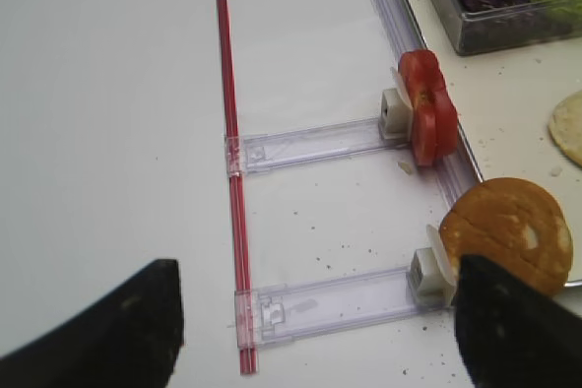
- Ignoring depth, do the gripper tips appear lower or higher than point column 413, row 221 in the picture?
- Lower
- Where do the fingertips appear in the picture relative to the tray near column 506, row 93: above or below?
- Below
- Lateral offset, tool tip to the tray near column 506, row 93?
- 16.8 centimetres to the right
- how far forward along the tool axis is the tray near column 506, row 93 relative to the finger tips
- Approx. 31.7 centimetres
